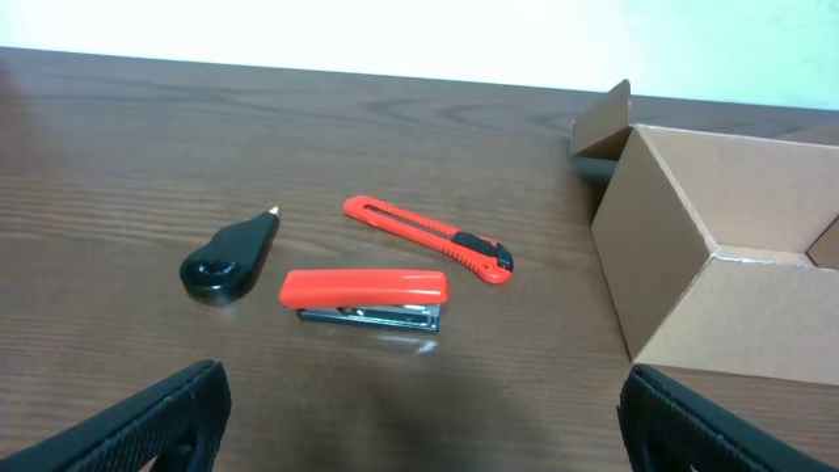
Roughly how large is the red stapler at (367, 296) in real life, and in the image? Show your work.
Physical size ≈ 10.0 cm
Opposite edges: (281, 290), (444, 302)
Apparent size = √((444 - 281)² + (302 - 290)²) = 163 px
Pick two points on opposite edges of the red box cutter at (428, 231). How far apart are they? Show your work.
Physical size ≈ 14.3 cm
Opposite edges: (355, 196), (511, 271)
Apparent size = √((511 - 355)² + (271 - 196)²) = 173 px
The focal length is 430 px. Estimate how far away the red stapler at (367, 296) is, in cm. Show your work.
Depth = focal length · physical size / apparent size = 430 · 10.0 / 163 = 26.4 cm
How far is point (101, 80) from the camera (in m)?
0.51
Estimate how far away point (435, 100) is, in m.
0.54
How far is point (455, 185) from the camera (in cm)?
40.2
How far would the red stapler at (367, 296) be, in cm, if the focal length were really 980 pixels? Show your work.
Depth = focal length · physical size / apparent size = 980 · 10.0 / 163 = 60.1 cm
